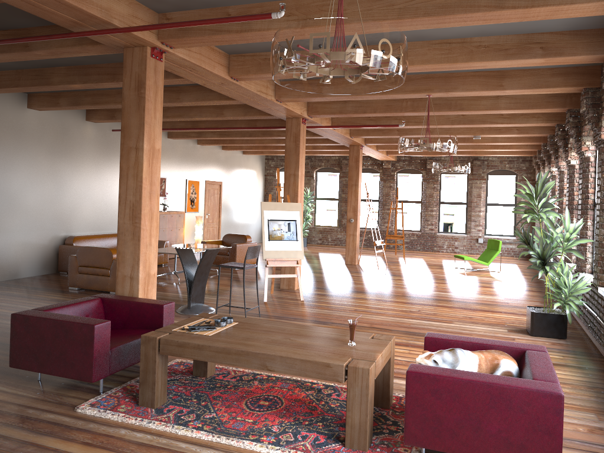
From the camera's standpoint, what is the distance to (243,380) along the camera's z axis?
4.54 metres

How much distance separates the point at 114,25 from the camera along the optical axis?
181 inches

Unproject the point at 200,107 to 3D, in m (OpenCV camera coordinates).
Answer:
(-1.95, -1.83, 10.02)

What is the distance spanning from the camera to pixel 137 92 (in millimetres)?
5216

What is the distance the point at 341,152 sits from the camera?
16657 mm

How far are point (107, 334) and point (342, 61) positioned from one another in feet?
9.38

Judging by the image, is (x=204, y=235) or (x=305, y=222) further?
(x=305, y=222)

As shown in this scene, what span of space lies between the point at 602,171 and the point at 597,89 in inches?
39.6

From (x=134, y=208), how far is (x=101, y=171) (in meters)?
6.87

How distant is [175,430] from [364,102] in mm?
6575

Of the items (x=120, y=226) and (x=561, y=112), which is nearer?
(x=120, y=226)

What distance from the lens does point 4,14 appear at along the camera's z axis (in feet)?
17.5

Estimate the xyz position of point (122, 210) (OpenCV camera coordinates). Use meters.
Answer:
(-1.81, 0.08, 5.26)

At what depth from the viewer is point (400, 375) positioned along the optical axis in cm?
489

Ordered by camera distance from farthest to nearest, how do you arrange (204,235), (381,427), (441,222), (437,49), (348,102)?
(441,222) → (204,235) → (348,102) → (437,49) → (381,427)

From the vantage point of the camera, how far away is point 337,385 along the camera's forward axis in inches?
177

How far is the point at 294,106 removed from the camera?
28.4 ft

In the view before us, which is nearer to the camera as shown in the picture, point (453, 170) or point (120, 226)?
point (120, 226)

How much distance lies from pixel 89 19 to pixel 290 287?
19.7 ft

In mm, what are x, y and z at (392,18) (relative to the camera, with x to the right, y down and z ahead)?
(752, -1527, 4342)

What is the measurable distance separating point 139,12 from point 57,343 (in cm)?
300

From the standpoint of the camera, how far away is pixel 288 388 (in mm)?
4392

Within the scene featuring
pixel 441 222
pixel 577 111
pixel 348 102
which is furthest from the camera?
pixel 441 222
